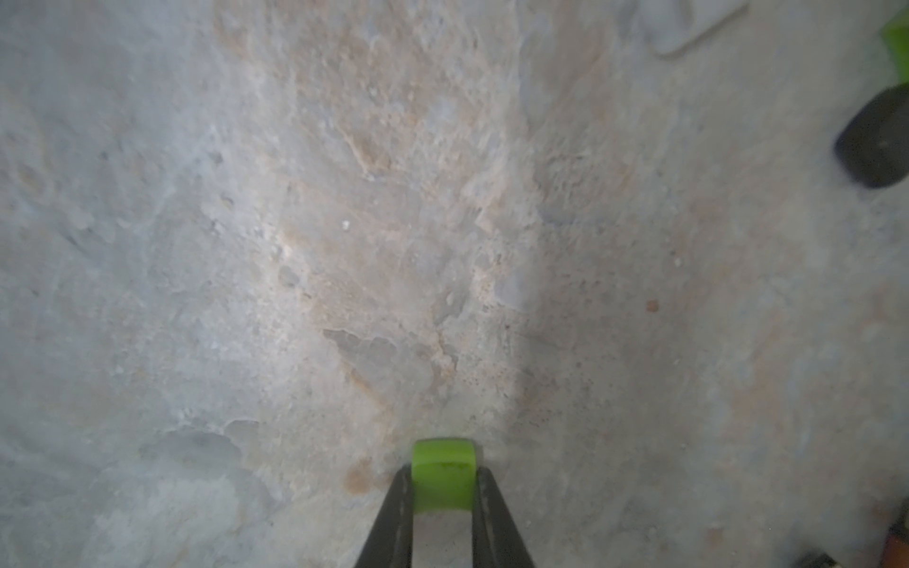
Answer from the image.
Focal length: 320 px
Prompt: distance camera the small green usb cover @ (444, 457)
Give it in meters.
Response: 0.088 m

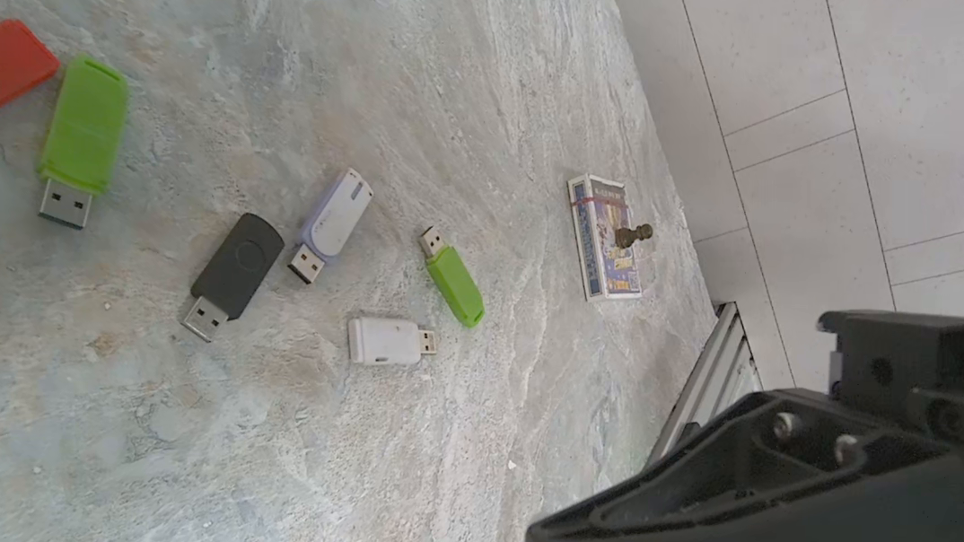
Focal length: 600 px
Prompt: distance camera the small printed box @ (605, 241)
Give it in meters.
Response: 0.446 m

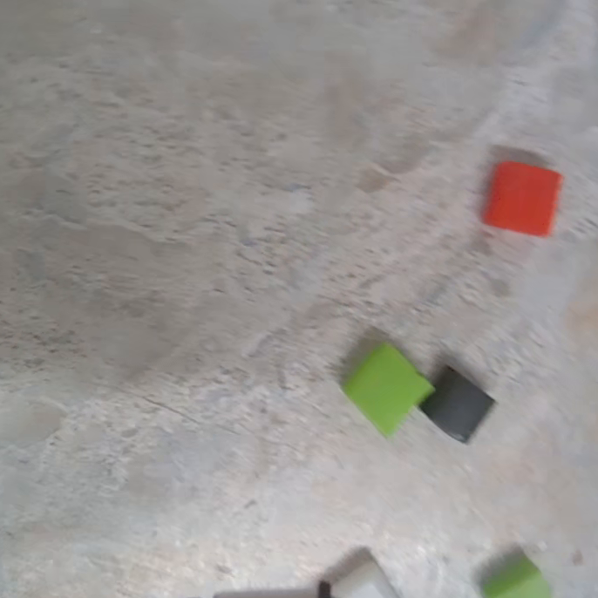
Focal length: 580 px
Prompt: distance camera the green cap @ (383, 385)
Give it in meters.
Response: 0.153 m

